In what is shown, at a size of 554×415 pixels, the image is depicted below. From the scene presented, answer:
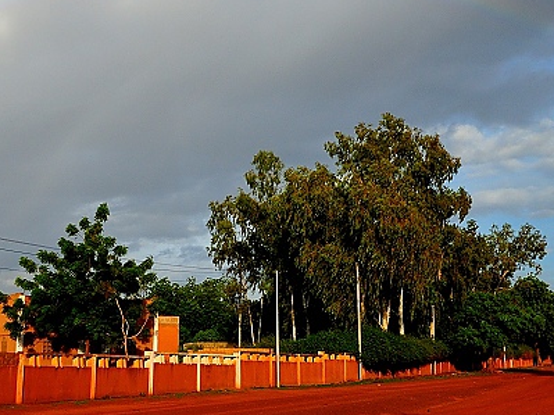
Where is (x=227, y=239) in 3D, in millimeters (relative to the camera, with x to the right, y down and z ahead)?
(-3770, 2282, 56750)

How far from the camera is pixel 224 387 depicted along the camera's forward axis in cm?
3831

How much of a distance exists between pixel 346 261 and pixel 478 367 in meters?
27.6

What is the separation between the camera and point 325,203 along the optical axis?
163 feet

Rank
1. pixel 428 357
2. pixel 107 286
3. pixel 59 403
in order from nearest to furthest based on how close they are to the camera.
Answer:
1. pixel 59 403
2. pixel 107 286
3. pixel 428 357

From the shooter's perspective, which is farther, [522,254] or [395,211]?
[522,254]

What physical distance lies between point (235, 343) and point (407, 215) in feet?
75.3

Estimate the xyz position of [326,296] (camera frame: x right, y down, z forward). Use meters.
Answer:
(3.14, 5.71, 51.40)

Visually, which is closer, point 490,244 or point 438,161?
point 438,161

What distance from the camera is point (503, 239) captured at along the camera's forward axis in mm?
76005

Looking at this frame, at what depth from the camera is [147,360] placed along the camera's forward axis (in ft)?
110

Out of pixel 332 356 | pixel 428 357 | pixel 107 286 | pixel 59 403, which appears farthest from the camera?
pixel 428 357

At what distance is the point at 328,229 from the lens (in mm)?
50220

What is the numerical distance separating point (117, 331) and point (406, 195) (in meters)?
23.8

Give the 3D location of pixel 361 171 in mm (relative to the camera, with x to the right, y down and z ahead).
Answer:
(5935, -2650, 55642)

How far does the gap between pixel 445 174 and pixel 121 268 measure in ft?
94.1

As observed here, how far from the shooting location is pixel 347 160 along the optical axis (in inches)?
2223

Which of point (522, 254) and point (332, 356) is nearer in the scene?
point (332, 356)

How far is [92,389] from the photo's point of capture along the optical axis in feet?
97.0

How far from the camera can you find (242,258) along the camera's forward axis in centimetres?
5797

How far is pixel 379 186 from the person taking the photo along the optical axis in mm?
53208

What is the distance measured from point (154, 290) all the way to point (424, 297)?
2179 cm

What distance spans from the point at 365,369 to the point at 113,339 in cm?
1854
